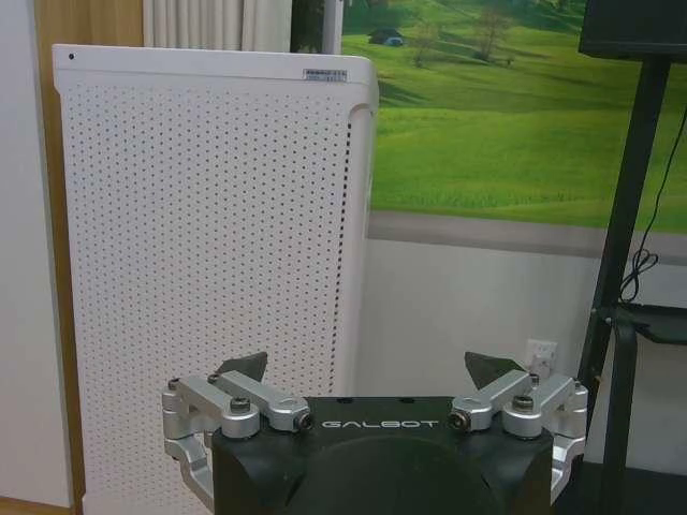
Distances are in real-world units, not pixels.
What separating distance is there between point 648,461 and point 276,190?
1368 millimetres

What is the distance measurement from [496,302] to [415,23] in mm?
803

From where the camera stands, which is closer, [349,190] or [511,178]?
[349,190]

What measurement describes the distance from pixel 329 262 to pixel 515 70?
0.785 meters

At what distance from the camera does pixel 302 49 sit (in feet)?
3.798

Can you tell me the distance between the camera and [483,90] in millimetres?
1122

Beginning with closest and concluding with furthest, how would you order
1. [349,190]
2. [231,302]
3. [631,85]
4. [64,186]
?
[349,190], [231,302], [64,186], [631,85]

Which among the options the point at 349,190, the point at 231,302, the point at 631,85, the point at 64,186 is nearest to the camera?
the point at 349,190

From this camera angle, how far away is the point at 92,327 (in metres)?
0.838

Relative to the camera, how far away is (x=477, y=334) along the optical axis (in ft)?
4.151

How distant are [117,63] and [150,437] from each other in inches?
28.29

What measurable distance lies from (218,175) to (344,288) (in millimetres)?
295

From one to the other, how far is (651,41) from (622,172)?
289 mm

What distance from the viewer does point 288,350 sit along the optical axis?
0.782 meters

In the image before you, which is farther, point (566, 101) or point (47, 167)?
point (566, 101)

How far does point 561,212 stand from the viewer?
1.157m

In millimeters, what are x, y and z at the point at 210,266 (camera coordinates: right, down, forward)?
(-245, 3, 771)

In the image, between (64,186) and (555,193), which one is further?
(555,193)

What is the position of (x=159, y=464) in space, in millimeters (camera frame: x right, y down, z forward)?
(-389, 418, 881)

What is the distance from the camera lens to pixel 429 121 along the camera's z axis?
115.8cm

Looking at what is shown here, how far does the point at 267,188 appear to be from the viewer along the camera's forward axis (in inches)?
28.57

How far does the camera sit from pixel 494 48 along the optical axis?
1.097 metres

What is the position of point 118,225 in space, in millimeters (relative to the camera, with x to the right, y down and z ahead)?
(-421, -73, 782)
